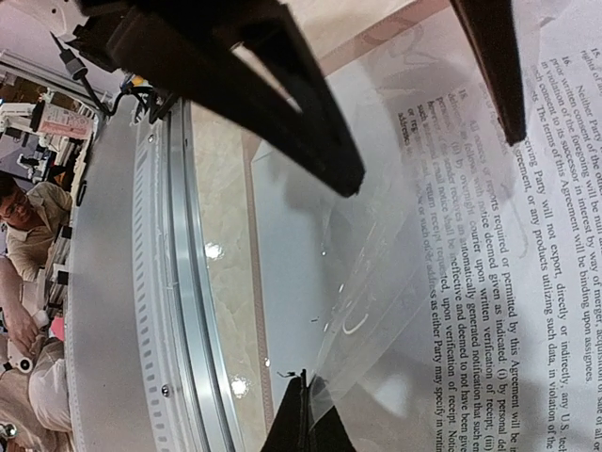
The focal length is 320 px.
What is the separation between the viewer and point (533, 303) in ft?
0.275

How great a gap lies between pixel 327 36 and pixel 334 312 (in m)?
0.177

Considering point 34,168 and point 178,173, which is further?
point 34,168

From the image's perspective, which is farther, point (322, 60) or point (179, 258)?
point (179, 258)

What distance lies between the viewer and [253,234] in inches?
7.67

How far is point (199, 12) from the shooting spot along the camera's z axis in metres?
0.065

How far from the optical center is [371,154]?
0.474 feet

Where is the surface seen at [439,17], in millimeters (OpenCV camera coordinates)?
(72, -109, 134)

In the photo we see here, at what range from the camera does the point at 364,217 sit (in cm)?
14.1

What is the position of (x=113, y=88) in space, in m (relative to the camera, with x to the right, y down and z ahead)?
(-0.403, -0.289, 0.561)

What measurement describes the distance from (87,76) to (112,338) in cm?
53.0

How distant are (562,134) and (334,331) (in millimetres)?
123

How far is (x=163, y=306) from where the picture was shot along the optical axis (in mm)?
247

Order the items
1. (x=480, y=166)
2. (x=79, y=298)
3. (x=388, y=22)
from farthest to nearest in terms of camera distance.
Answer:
(x=79, y=298) → (x=388, y=22) → (x=480, y=166)

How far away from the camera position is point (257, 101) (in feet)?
0.243

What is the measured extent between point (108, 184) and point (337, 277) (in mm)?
454

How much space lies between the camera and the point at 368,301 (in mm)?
129

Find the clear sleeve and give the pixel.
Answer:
(367, 282)
